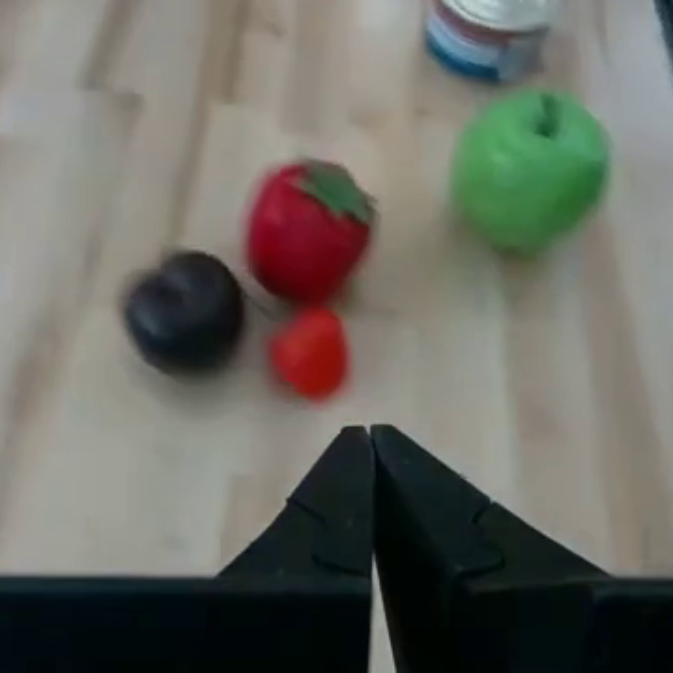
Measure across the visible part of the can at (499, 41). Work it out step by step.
Actual size ≈ 7.3 cm
Edges: (427, 41), (541, 41)
Apparent size = 541 - 427 = 114 px
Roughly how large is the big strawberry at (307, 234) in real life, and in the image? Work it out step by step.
Actual size ≈ 7.0 cm
Edges: (286, 299), (331, 163)
Apparent size = sqrt((331 - 286)^2 + (299 - 163)^2) = 143 px
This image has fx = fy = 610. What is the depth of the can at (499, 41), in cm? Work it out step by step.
Distance = focal length * actual size / apparent size = 610 * 7.3 / 114 = 39.1 cm
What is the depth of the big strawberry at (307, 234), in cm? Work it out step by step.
Distance = focal length * actual size / apparent size = 610 * 7.0 / 143 = 29.9 cm
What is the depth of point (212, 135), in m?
0.37
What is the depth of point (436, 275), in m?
0.34
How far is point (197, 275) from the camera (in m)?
0.27
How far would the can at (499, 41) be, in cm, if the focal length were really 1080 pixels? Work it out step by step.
Distance = focal length * actual size / apparent size = 1080 * 7.3 / 114 = 69.2 cm
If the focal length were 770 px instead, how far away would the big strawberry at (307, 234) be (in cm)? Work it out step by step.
Distance = focal length * actual size / apparent size = 770 * 7.0 / 143 = 37.7 cm
